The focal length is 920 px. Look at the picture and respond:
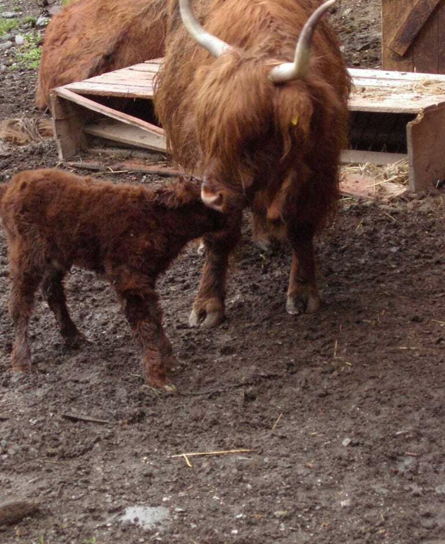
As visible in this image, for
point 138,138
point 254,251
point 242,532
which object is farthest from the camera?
point 138,138

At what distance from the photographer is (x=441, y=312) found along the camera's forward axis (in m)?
4.84

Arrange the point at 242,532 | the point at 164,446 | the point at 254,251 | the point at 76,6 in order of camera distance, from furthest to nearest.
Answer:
the point at 76,6
the point at 254,251
the point at 164,446
the point at 242,532

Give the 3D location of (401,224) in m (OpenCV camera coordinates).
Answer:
(1.16, -0.31, 5.95)

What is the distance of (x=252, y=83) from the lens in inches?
153

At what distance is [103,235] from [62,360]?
753 millimetres

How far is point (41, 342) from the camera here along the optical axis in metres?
4.73

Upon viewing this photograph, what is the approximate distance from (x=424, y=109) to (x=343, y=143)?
5.05 feet

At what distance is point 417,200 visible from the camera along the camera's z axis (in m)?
6.21

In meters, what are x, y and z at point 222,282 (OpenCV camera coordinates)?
(0.00, 0.06, 5.04)

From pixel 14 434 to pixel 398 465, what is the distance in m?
1.56

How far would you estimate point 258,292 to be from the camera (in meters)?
5.34

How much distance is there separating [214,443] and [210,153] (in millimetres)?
1258

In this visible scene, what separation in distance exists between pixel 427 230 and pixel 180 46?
1.95 metres

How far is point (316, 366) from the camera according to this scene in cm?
438

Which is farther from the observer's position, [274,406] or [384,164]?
[384,164]

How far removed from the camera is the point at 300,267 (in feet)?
16.5

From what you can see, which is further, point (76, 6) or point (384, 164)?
point (76, 6)

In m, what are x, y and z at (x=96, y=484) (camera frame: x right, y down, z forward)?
(-0.47, 0.80, 3.45)

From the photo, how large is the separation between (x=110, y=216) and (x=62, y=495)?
131 cm

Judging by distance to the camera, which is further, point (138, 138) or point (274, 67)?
point (138, 138)

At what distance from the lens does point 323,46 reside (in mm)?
4652

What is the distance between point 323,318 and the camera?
4902mm
